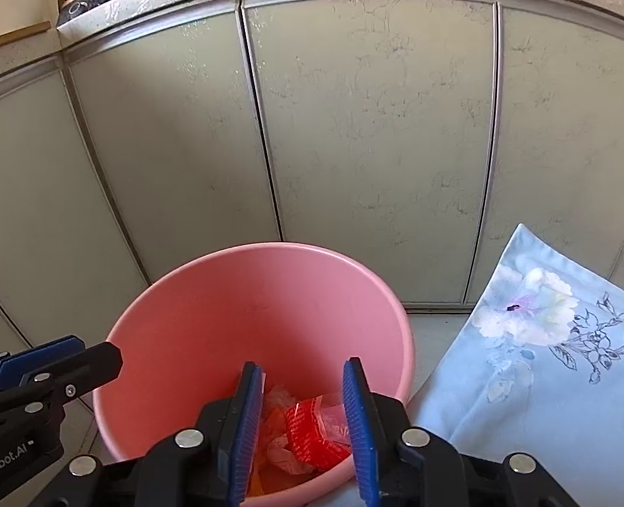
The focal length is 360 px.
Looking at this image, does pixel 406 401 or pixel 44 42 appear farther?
pixel 44 42

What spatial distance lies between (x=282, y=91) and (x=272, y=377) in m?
0.436

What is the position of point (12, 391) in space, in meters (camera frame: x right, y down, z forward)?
(-0.107, 0.047, 0.088)

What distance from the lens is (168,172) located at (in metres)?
0.666

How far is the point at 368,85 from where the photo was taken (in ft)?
1.717

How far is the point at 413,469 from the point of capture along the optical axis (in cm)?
6.8

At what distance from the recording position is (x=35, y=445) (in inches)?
2.82

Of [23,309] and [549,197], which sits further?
[549,197]

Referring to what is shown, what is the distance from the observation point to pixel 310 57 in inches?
19.88

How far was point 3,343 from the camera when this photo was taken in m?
0.414

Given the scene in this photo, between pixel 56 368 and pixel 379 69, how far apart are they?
1.818ft

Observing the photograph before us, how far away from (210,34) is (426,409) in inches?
23.17

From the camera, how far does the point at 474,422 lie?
172mm

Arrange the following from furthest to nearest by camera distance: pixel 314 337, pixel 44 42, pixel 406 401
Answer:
pixel 44 42
pixel 314 337
pixel 406 401

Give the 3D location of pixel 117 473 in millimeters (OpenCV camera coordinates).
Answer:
(-45, 51, 63)

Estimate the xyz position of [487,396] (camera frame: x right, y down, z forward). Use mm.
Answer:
(104, 82, 182)

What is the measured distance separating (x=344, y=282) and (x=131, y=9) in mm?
572

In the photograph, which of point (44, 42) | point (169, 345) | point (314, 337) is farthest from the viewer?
point (44, 42)

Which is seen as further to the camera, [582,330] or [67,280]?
[67,280]

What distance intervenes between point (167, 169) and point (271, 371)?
47.5cm

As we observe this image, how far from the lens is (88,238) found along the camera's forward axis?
65.1 cm

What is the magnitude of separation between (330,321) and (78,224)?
23.03 inches

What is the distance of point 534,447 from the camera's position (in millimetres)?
156
